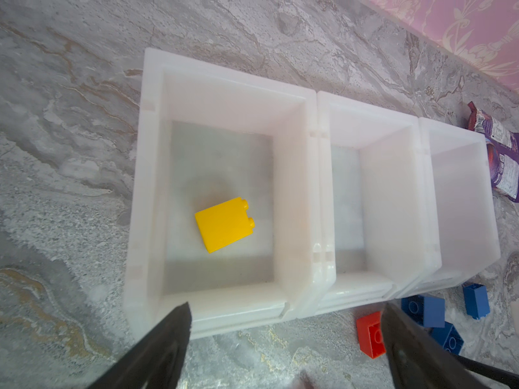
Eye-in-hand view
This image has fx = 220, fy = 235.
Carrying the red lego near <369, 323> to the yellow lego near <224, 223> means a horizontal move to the left in the frame.
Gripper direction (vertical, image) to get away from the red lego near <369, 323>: up.
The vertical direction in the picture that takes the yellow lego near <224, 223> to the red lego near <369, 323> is down.
